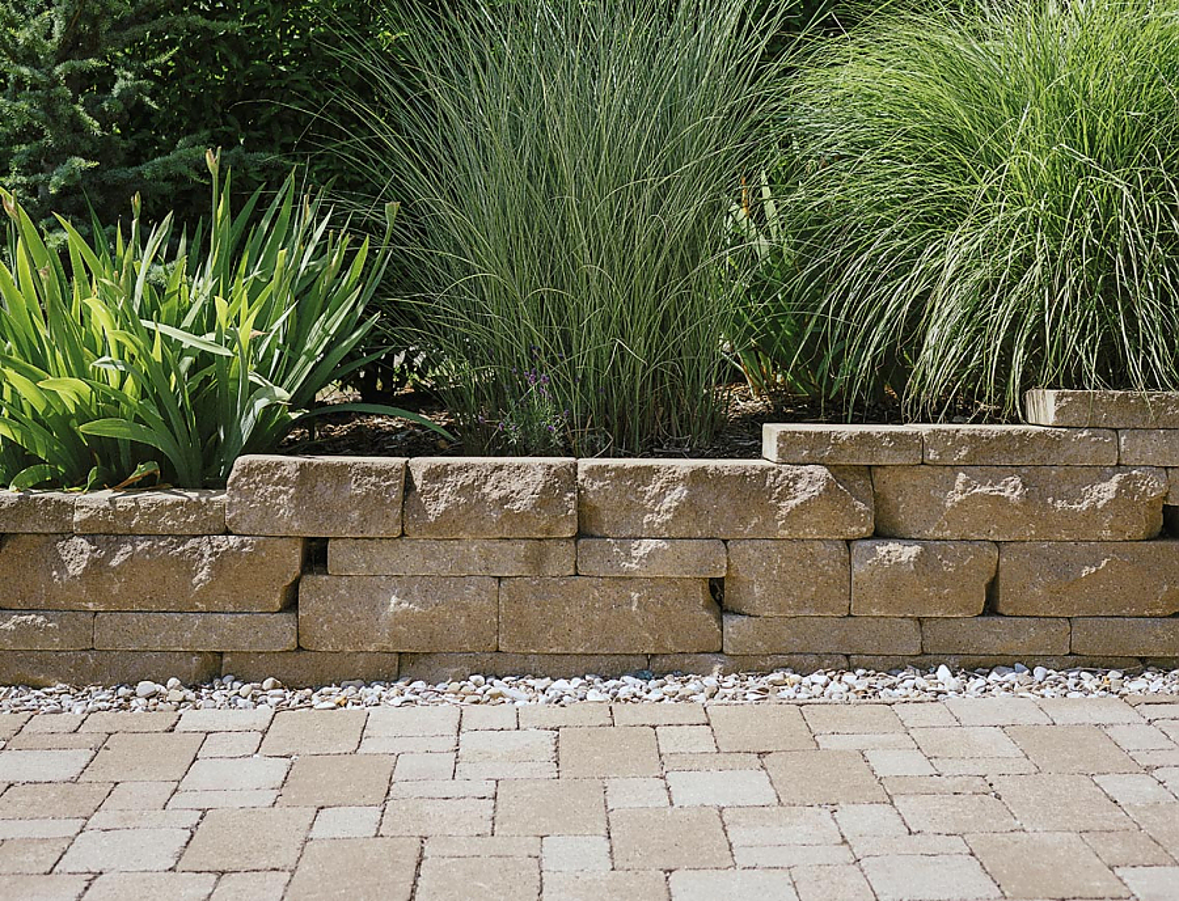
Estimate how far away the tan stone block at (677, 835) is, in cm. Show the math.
Edge pixels: (611, 841), (727, 839)
Physical size ≈ 21.2 cm
Size in the image = sqrt((727 - 611)^2 + (841 - 839)^2) = 116 px
Focal length ≈ 1230 px
Distance = focal length * physical size / size in the image = 1230 * 21.2 / 116 = 224.8 cm
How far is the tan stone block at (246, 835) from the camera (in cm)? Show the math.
Edge pixels: (179, 867), (314, 811)
Physical size ≈ 26.7 cm
Size in the image = sqrt((314 - 179)^2 + (867 - 811)^2) = 146 px
Distance = focal length * physical size / size in the image = 1230 * 26.7 / 146 = 224.9 cm
